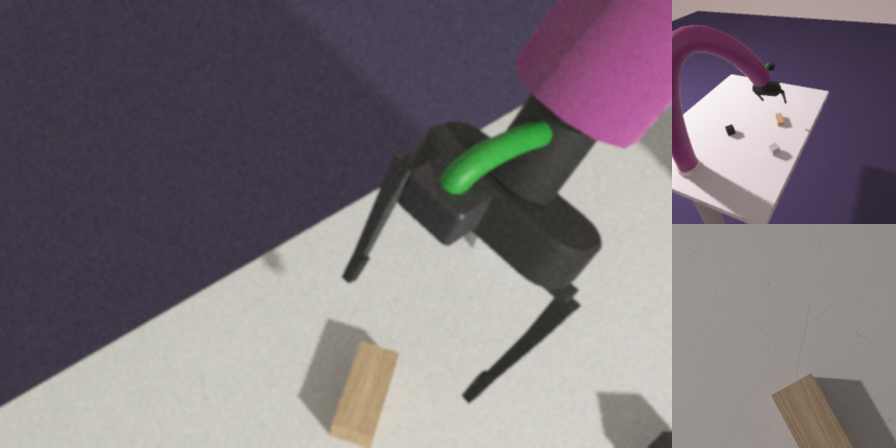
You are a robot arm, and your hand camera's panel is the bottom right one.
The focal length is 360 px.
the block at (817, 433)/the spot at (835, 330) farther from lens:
the spot at (835, 330)
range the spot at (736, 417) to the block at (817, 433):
6.5 cm
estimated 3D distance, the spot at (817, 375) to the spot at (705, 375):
8.6 cm
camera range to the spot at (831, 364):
28.3 cm
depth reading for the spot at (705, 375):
28.0 cm
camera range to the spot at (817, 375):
28.1 cm
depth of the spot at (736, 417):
27.3 cm
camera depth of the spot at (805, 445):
24.6 cm
